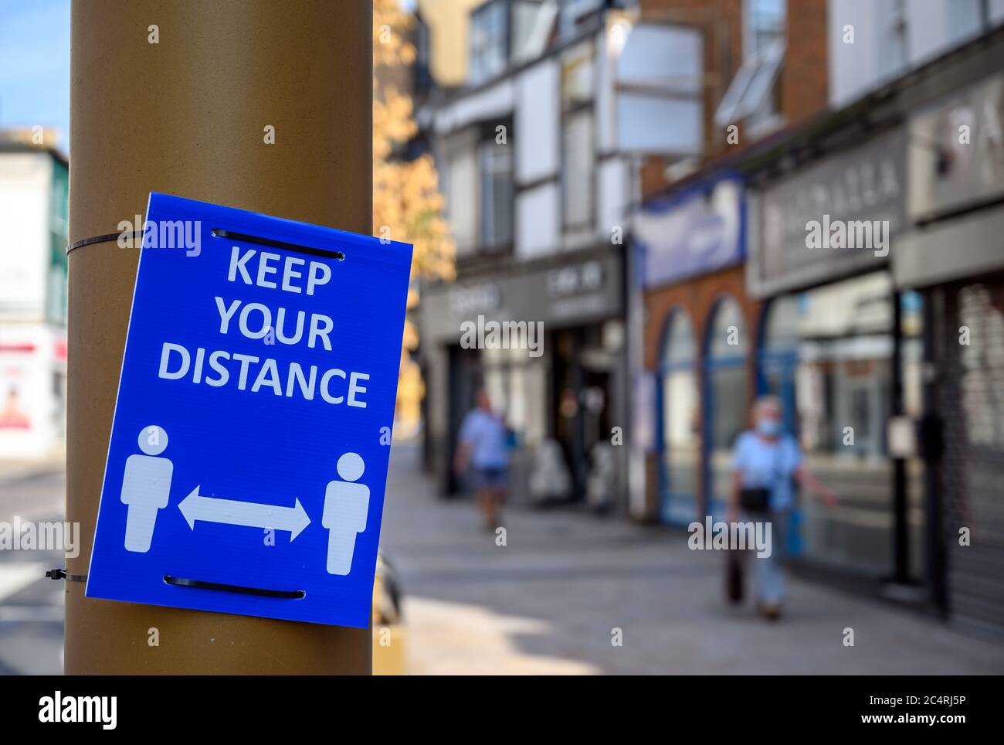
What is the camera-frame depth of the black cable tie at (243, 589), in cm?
167.6
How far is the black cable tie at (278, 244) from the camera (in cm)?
170.0
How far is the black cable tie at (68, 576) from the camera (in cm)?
179.2
